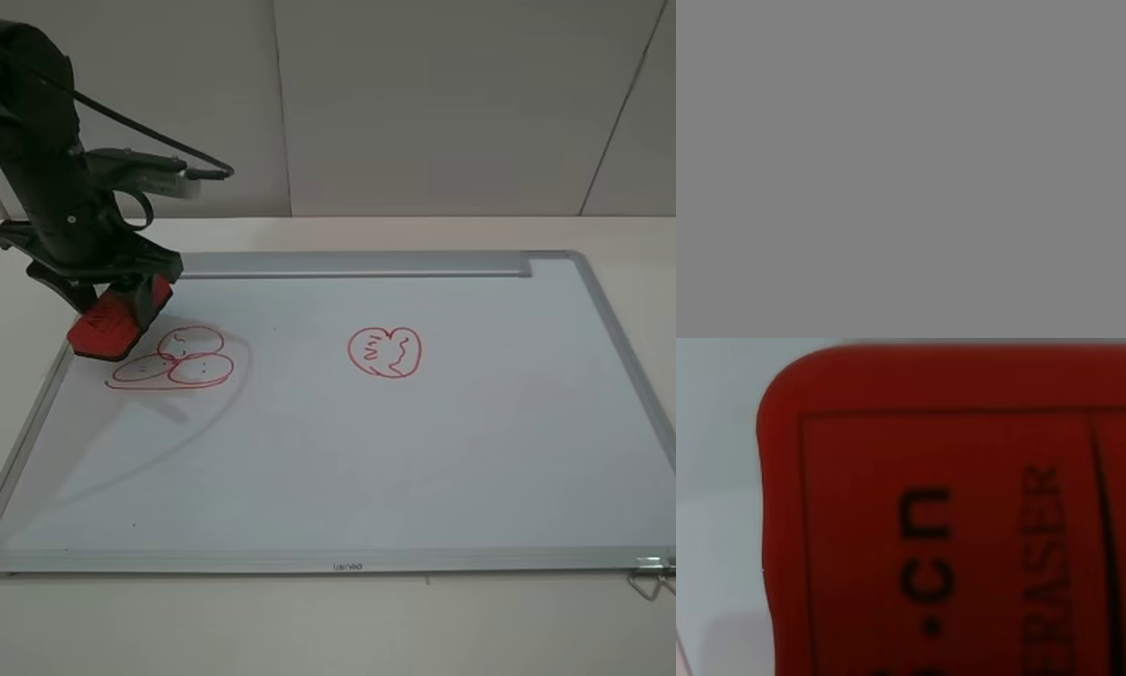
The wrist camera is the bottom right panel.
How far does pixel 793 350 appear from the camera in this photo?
0.552 ft

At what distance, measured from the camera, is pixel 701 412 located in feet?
0.566

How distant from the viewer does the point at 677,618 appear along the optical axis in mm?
181

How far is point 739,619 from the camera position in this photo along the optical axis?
18.0 centimetres

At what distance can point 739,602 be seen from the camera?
179mm

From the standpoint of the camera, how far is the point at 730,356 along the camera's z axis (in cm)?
17.0

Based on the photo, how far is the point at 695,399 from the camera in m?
0.172

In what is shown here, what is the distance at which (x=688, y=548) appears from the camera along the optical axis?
0.178m

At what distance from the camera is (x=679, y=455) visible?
175mm

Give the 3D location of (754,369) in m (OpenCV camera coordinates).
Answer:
(-0.027, -0.026, 0.170)
